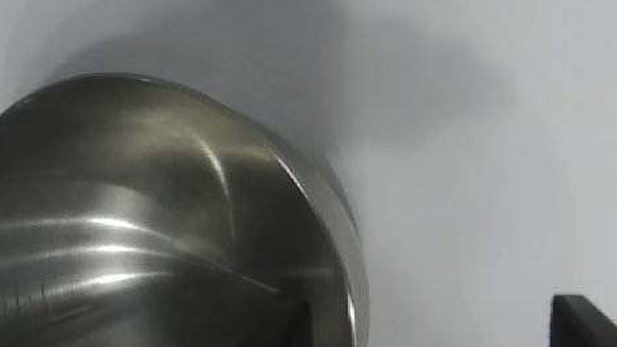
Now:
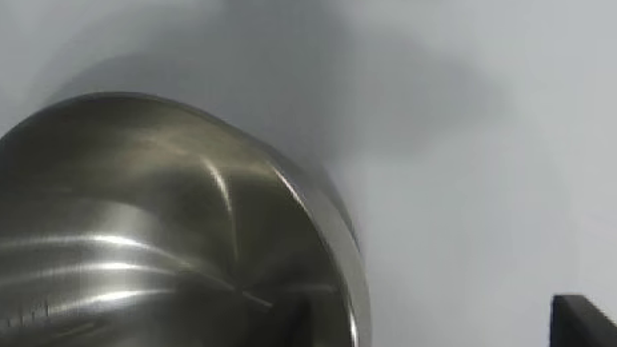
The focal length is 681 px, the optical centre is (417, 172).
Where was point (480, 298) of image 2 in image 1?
[478, 280]
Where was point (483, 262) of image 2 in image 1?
[481, 244]
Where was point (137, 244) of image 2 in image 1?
[134, 227]
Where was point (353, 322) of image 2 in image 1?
[352, 307]
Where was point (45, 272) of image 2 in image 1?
[42, 255]
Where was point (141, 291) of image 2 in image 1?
[139, 274]
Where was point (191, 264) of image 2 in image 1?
[188, 247]
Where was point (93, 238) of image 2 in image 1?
[90, 220]
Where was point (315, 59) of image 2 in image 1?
[311, 40]
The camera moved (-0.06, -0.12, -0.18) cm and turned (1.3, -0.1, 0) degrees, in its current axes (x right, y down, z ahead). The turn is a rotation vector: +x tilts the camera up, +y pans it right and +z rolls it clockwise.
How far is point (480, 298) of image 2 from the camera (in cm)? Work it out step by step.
Same point in image 1: (478, 280)
Lens distortion: small
With the camera's turn undone = (478, 280) rotated by (-1.3, 0.1, 0) degrees = (479, 296)
Shift in y = 296 - 298 = -2 px, too small to triangulate
Depth: about 32.5 cm
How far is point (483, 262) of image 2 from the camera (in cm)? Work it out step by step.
Same point in image 1: (481, 244)
Lens distortion: small
With the camera's turn undone = (481, 244) rotated by (-1.3, 0.1, 0) degrees = (482, 260)
Shift in y = 260 - 262 = -2 px, too small to triangulate
Depth: about 32.5 cm
